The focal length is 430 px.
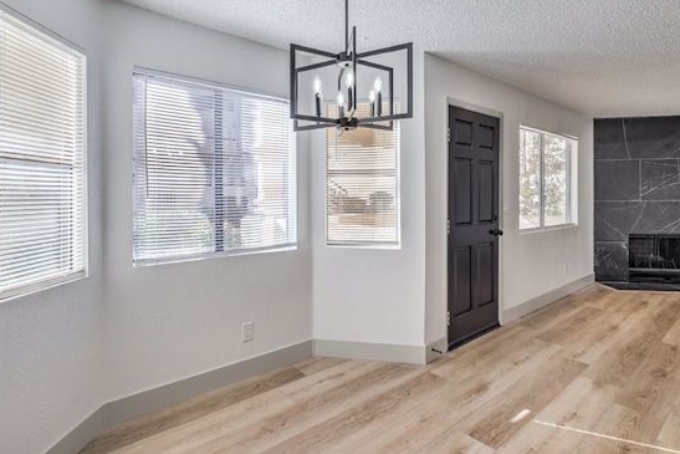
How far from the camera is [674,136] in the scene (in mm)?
6547

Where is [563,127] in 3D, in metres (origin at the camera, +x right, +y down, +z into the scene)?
(2.99, -1.33, 5.88)

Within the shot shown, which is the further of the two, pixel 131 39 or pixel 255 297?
pixel 255 297

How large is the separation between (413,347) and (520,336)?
4.47 ft

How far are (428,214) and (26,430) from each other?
9.65ft

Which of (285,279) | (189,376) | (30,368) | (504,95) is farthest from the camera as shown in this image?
(504,95)

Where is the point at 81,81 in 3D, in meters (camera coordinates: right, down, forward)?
(-1.46, -0.82, 2.37)

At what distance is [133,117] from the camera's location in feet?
8.77

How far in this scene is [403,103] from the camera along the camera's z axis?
3.57m

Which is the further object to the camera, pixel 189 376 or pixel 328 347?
pixel 328 347

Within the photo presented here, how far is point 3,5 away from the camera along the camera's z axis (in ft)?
5.92

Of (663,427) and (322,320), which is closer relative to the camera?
(663,427)

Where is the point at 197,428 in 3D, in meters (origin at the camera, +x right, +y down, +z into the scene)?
(-0.86, 1.21, 2.54)

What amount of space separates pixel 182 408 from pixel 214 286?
0.82 meters

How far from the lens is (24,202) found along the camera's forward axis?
1.99 metres

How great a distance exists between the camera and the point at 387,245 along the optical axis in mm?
3642

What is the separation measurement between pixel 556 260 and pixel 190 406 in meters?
4.84

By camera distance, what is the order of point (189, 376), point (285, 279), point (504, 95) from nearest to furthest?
point (189, 376), point (285, 279), point (504, 95)

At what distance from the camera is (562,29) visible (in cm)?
317

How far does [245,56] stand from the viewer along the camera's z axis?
3218mm

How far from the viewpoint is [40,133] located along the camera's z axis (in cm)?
208

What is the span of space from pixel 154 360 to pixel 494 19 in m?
3.23

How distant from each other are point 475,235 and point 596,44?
6.08ft
